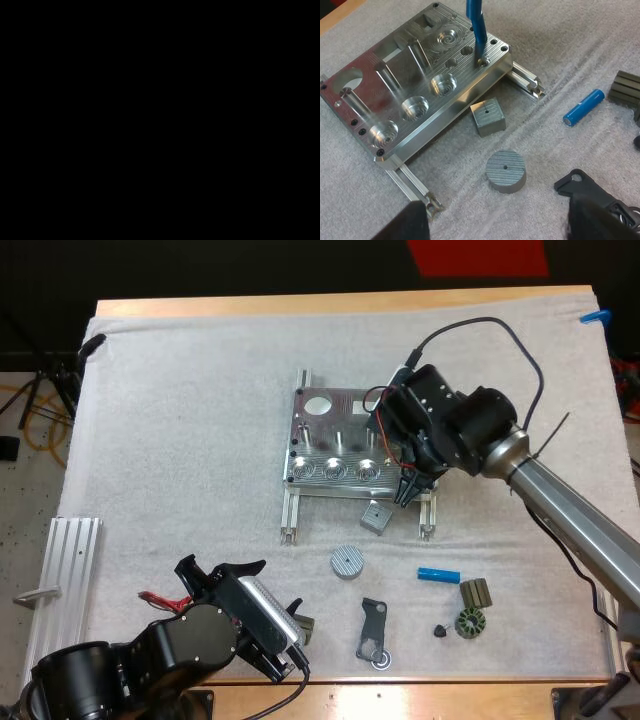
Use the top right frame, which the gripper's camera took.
Length of the loose blue cylinder located at (583, 107), in meters? No need to be exact. Digits only.
0.07
For a 0.03 meters opening, is the loose blue cylinder located at (583, 107) narrow enough? Return a boolean.
True
Find the depth of the loose blue cylinder located at (583, 107). Give it in meters. No need to be exact. Digits only.
0.42
Report the depth value at the fixture located at (410, 85). Give it in meters. No need to be exact. Digits only.
0.44
Let me check the distance from the fixture located at (410, 85) to the loose blue cylinder located at (583, 107). Give it in meters. No need to be exact. Digits only.
0.25
